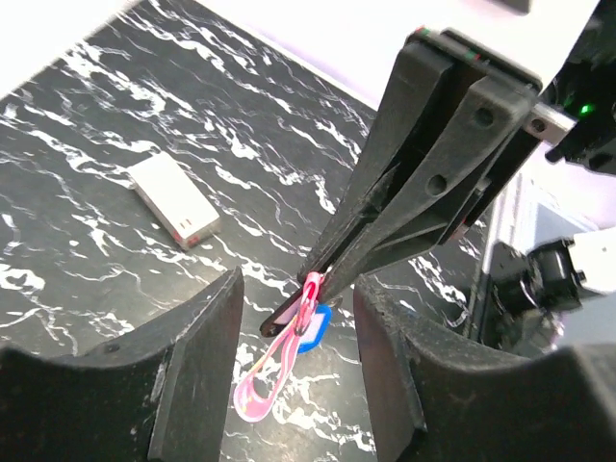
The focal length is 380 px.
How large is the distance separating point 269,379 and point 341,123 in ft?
1.41

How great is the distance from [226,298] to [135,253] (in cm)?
37.2

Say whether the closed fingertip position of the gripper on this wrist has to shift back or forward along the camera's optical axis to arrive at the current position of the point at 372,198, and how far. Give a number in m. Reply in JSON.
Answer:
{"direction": "forward", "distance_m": 0.036}

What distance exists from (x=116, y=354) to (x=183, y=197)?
407 millimetres

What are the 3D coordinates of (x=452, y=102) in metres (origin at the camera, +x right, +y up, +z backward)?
(0.066, 0.057, -0.164)

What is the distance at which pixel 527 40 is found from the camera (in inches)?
5.69

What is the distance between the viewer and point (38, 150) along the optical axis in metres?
0.46

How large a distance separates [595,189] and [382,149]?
29.22 inches

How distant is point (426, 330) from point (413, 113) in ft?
0.36

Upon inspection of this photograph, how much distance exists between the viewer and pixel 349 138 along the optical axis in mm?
641

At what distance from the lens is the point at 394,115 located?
0.558 feet

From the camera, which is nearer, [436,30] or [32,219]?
[436,30]

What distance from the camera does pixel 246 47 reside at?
65.9 cm

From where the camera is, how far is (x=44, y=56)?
522 mm

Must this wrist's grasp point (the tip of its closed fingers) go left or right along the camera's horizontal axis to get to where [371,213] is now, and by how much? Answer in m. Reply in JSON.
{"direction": "right", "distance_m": 0.037}

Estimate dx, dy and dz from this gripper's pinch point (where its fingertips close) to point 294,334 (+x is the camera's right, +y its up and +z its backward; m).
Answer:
(-0.002, -0.031, -0.038)

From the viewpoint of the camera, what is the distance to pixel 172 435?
71mm

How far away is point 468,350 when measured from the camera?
0.07 metres

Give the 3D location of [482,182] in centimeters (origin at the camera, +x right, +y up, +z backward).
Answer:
(9.0, 2.5, -18.6)

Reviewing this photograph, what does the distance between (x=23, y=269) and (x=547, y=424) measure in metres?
0.49

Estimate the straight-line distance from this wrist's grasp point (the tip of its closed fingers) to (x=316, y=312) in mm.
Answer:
61

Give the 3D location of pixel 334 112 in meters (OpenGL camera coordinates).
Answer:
(0.058, 0.211, -0.657)

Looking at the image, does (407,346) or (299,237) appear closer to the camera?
(407,346)

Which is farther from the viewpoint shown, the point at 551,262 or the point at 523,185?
the point at 523,185

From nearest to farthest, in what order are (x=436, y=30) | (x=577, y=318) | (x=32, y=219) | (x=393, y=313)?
(x=393, y=313) < (x=436, y=30) < (x=32, y=219) < (x=577, y=318)

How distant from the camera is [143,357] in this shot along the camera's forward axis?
68mm

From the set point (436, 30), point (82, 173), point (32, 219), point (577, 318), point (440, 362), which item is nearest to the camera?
point (440, 362)
